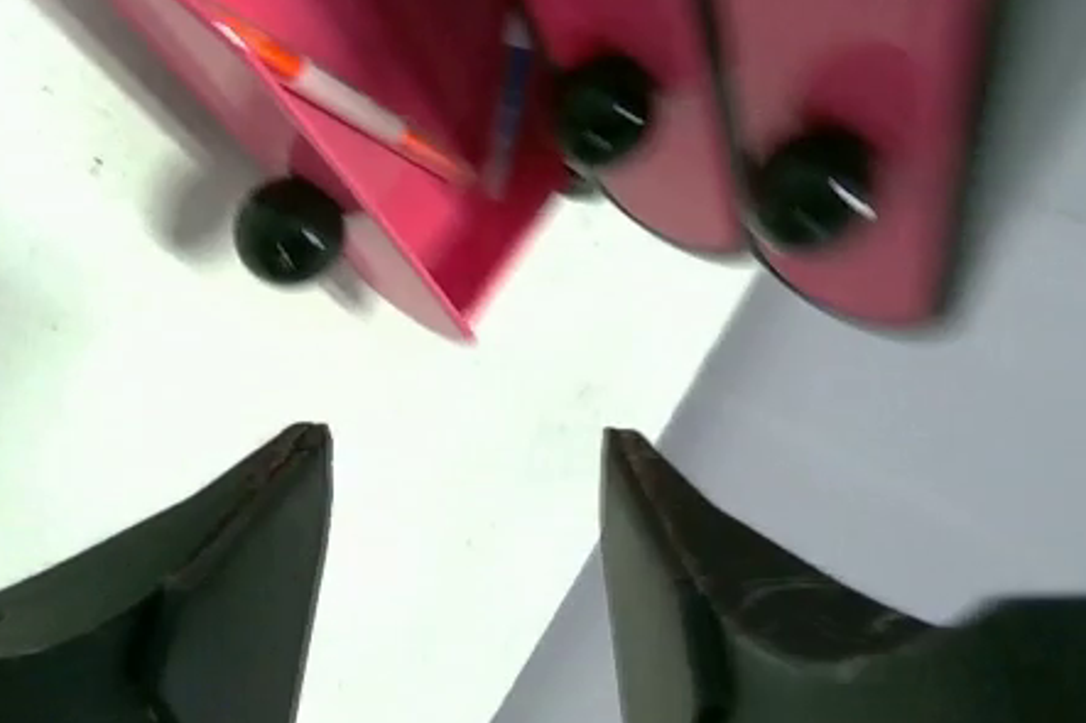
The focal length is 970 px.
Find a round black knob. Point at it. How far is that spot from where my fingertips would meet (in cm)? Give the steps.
Where the fingertips would meet: pixel (461, 448), depth ≈ 14.9 cm
Round black knob: pixel (810, 185), depth ≈ 21.5 cm
Ahead = object depth − fingertip depth = 21.5 − 14.9 = 6.6 cm
Right of the fingertips ≈ 7.5 cm
Down from the fingertips ≈ -5.1 cm
Straight-line distance = √(ahead² + right² + down²) = √(6.6² + 7.5² + (-5.1)²) = 11.2 cm
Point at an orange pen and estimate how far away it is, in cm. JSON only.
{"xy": [334, 101], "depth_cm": 28.6}
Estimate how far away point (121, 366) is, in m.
0.284
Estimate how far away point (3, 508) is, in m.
0.270
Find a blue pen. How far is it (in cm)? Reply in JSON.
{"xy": [513, 101], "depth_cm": 34.2}
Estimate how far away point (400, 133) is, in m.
0.317
